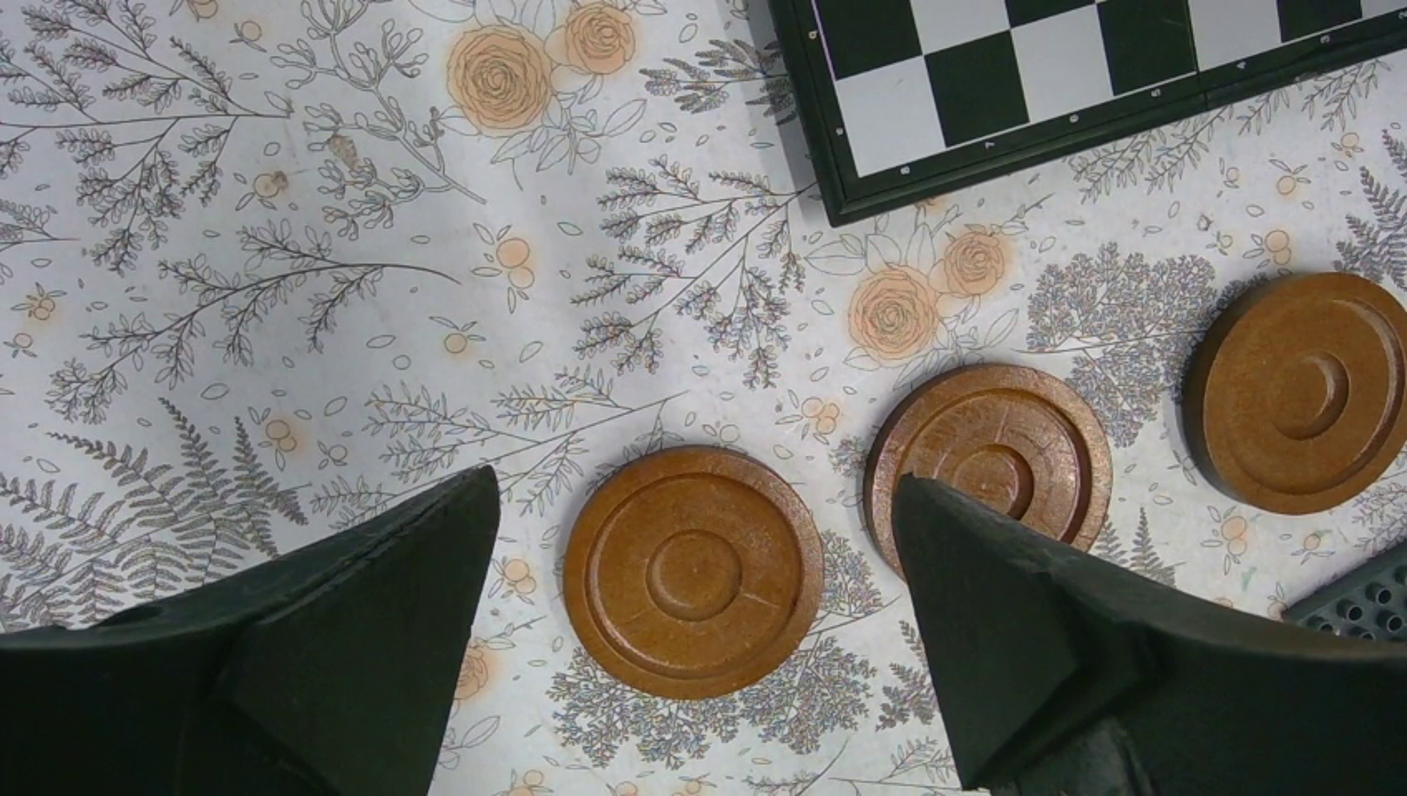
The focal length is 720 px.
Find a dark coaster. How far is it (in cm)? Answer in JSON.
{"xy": [1291, 397], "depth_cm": 31.8}
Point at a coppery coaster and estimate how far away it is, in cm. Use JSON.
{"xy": [691, 576], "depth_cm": 30.2}
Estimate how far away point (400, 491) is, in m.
0.289
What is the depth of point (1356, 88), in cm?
30.7
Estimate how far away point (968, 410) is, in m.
0.299
